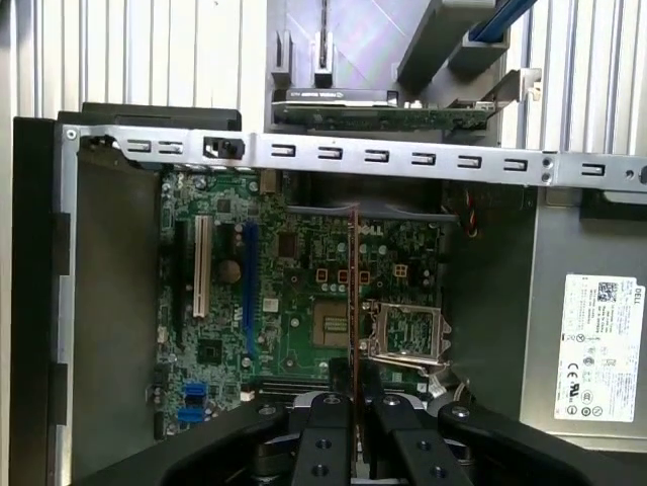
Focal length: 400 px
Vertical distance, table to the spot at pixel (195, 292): 2.7 cm.
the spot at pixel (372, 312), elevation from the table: 1.8 cm.
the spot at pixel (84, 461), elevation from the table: 10.9 cm.
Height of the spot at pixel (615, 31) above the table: 0.0 cm.
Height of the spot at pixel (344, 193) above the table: 15.3 cm.
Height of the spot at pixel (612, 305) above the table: 15.6 cm.
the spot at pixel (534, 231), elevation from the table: 15.5 cm.
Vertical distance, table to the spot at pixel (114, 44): 0.0 cm.
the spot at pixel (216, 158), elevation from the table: 16.9 cm.
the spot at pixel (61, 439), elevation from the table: 16.2 cm.
